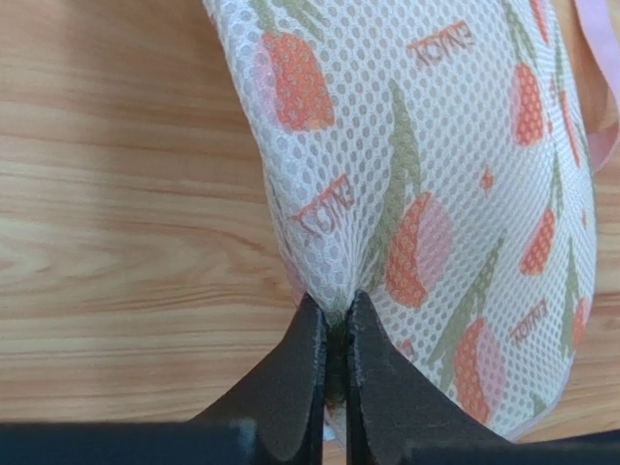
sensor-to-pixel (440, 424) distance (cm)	7.8
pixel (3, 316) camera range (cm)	19.1
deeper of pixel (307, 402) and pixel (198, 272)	pixel (198, 272)
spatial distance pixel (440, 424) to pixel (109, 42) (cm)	16.2
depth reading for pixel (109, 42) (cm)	19.7
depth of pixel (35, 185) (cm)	19.2
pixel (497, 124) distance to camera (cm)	15.5
